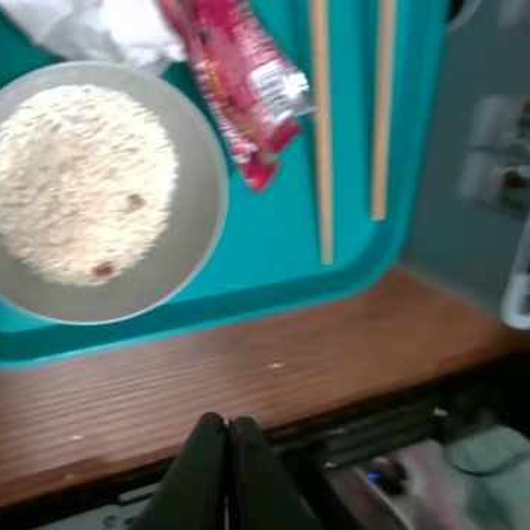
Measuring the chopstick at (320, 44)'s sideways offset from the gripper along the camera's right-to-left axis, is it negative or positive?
negative
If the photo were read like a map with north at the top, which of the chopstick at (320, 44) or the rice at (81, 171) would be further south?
the rice
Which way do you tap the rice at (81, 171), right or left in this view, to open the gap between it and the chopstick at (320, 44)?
left
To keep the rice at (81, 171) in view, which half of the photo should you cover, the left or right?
right
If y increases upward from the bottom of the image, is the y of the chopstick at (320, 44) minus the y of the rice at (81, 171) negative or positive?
positive
